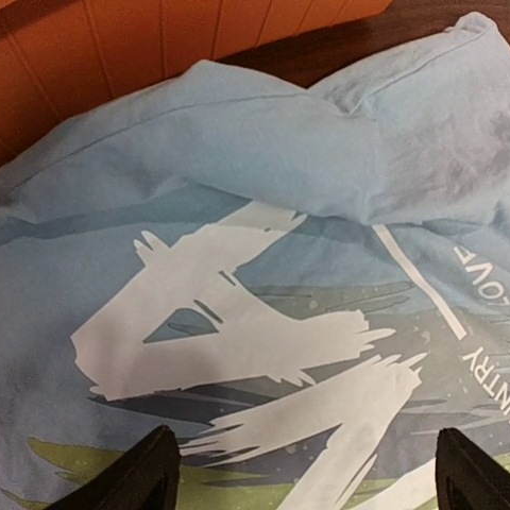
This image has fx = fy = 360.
Robot, is the shirt at pixel <273, 266> under 12 centimetres from your finger tips? Format: JSON
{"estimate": true}
